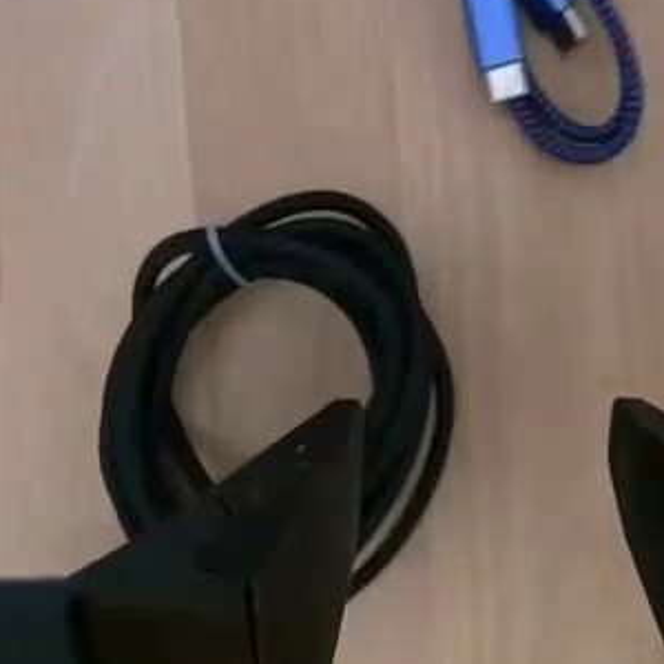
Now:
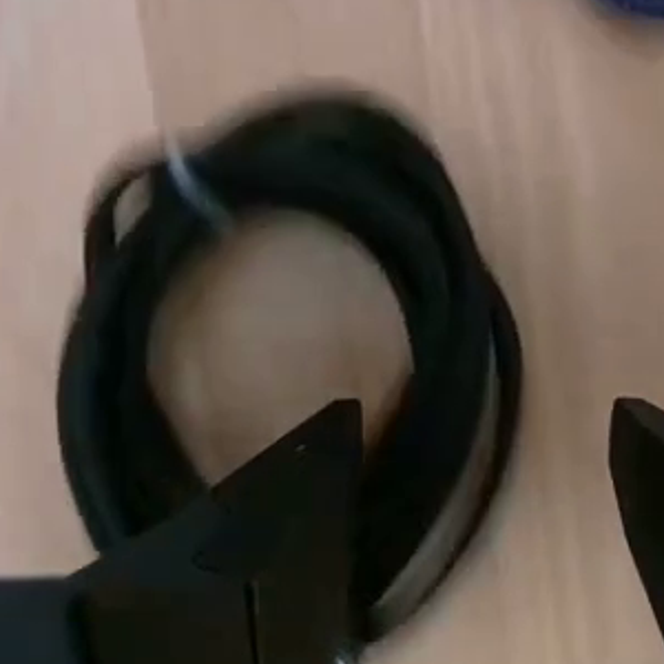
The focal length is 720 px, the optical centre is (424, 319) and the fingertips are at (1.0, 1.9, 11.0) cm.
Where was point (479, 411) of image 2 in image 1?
[422, 435]
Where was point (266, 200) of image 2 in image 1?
[271, 275]
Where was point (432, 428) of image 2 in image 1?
[383, 446]
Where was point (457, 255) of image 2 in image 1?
[410, 321]
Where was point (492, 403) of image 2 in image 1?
[430, 430]
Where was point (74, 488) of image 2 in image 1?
[112, 481]
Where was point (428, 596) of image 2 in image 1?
[373, 577]
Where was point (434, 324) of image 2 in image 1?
[390, 370]
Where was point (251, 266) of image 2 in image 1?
[257, 323]
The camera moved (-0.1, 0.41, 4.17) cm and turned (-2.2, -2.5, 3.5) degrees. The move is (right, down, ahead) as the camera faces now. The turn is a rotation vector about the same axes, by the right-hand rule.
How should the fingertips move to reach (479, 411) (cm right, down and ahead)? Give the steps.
Same point in image 1: (422, 435)
Lens distortion: small, but the shift is too small to rely on once the turn is undone
Depth ≈ 11.6 cm
Right of the camera = (x − centre x) × depth / focal length = (479 − 424) × 11.6 / 720 = 0.9 cm
Down from the camera = (y − centre y) × depth / focal length = (411 − 319) × 11.6 / 720 = 1.5 cm
From the fingertips = (right, down, depth) − fingertips = (0.9, 1.5, 11.6) − (1.0, 1.9, 11.0) = (-0.1, -0.4, 0.6) cm
Between the fingers? maybe
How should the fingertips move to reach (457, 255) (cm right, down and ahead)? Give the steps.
Same point in image 1: (410, 321)
Lens distortion: small
Corrected for the turn = (410, 321) rotated by (2.2, 2.5, -3.5) degrees = (441, 293)
Parallax in y = 293 − 255 = 38 px
Pixels from centre = 293 − 319 = -26 px
Depth = (focal length × move down − pixels from centre × move ahead) / parallax = (720 × 0.41 − (-26) × 4.17) / 38 = (295.2 − (-108.42)) / 38 = 403.62 / 38 = 10.6 cm
Right of the camera = (x − centre x) × depth / focal length = (457 − 424) × 10.6 / 720 = 0.5 cm
Down from the camera = (y − centre y) × depth / focal length = (255 − 319) × 10.6 / 720 = -0.9 cm
From the fingertips = (right, down, depth) − fingertips = (0.5, -0.9, 10.6) − (1.0, 1.9, 11.0) = (-0.5, -2.8, -0.4) cm
Between the fingers? no
